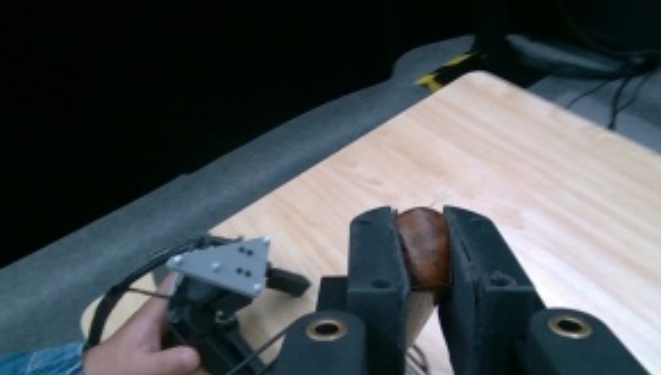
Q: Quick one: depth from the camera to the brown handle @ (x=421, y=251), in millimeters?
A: 96mm from the camera.
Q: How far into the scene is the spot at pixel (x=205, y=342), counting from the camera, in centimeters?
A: Close to 38.6cm.
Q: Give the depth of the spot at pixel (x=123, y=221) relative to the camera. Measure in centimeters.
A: 156.3cm.
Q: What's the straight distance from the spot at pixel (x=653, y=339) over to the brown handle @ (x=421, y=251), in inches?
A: Roughly 15.3in.
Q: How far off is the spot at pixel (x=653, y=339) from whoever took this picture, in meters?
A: Somewhere near 0.375m.
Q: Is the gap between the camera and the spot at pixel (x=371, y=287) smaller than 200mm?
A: yes
